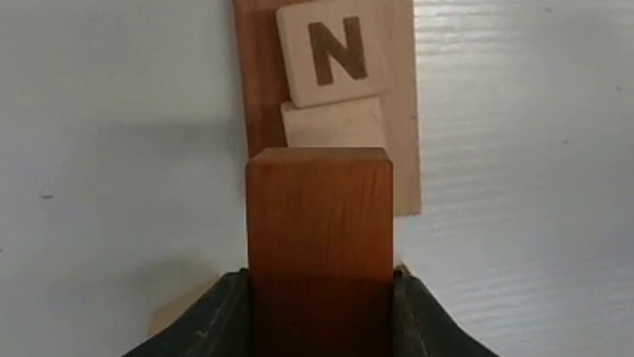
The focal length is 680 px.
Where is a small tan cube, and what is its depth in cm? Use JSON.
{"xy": [333, 38], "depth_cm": 19.8}
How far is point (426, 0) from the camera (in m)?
0.241
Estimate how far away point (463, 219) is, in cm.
26.2
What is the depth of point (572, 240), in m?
0.270
